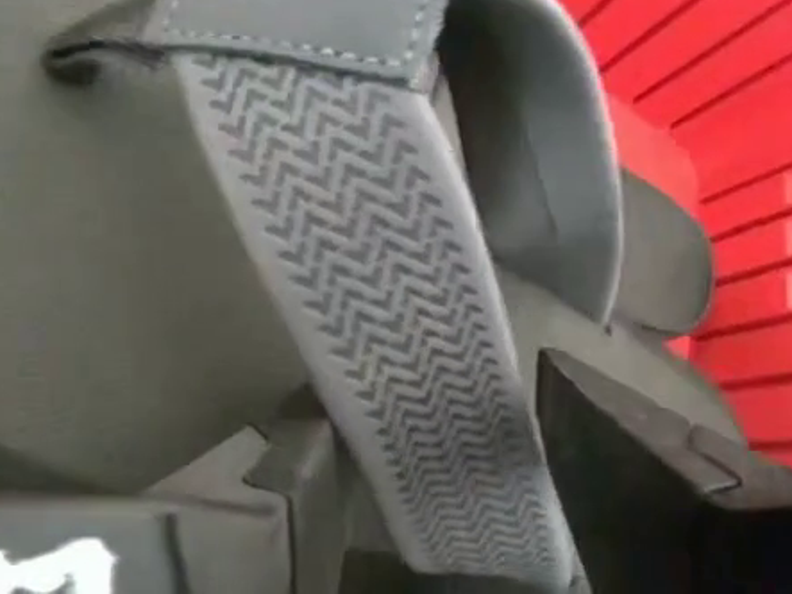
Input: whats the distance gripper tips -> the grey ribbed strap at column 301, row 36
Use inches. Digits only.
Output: 2.6
